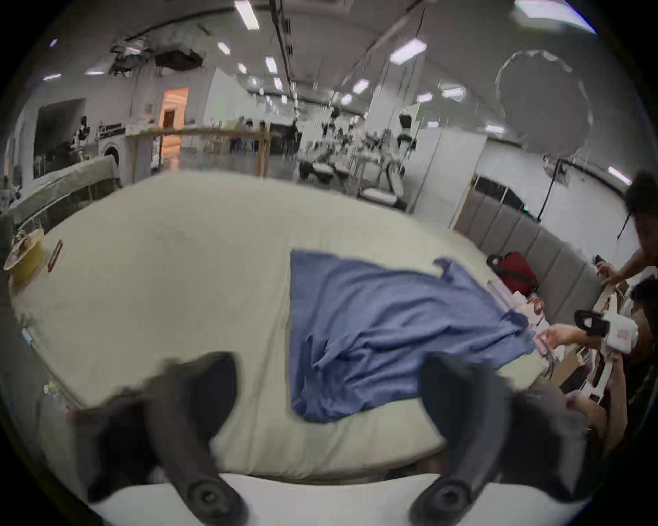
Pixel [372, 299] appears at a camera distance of 336 mm.
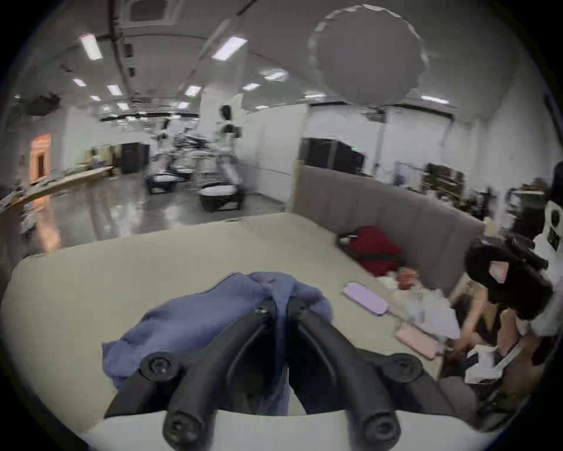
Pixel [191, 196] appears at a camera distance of 2975 mm.
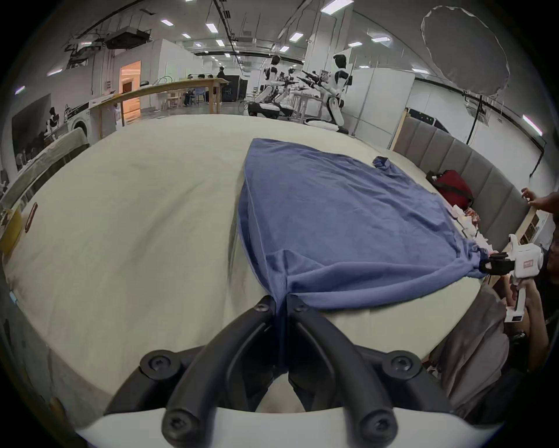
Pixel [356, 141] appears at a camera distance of 887 mm.
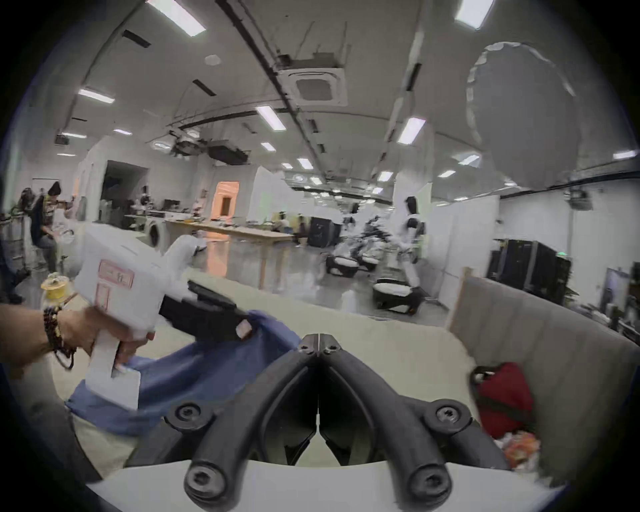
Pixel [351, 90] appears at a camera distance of 4087 mm.
